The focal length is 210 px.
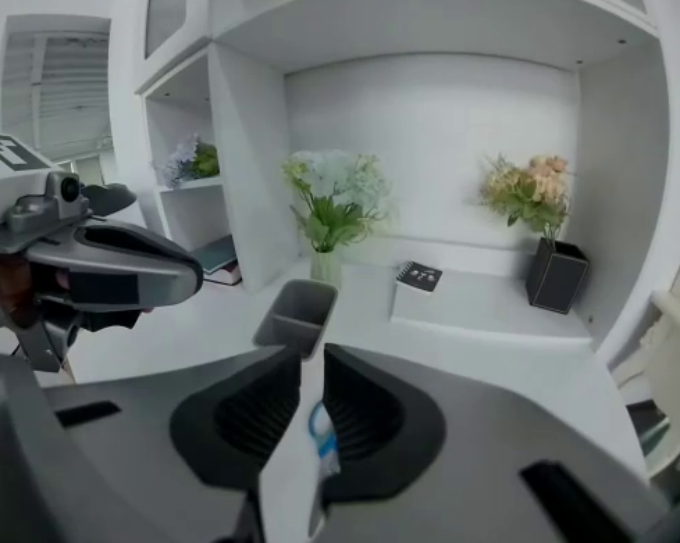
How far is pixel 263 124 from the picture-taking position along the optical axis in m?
0.36

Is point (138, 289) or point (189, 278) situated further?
point (189, 278)

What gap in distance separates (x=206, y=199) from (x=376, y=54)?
0.59 meters

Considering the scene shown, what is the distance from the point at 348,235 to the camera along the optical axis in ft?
1.06

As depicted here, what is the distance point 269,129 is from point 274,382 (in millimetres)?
484

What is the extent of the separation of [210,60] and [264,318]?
43.6 centimetres

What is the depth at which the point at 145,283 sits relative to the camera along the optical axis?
0.09m

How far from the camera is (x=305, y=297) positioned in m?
0.34

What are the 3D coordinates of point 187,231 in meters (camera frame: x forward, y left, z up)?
(0.493, 0.431, 0.105)

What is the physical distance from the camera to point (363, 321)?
38.2 centimetres

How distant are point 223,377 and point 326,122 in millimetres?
540

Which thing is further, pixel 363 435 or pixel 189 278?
pixel 189 278

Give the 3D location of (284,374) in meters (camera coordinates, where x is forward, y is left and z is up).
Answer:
(0.089, 0.024, -0.047)

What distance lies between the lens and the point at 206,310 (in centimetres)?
39.1

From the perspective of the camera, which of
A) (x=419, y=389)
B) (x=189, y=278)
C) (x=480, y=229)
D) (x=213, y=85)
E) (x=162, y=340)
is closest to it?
(x=419, y=389)

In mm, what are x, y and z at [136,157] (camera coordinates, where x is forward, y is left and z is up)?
(722, 1098, 595)

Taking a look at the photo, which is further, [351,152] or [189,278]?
[351,152]

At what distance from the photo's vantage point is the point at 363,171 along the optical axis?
0.24 m

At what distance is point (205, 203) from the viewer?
528 millimetres

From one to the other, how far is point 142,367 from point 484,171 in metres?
0.76

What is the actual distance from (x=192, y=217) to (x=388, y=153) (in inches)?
21.84

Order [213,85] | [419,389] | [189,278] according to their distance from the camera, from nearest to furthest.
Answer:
[419,389] → [189,278] → [213,85]

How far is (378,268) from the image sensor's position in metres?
0.54
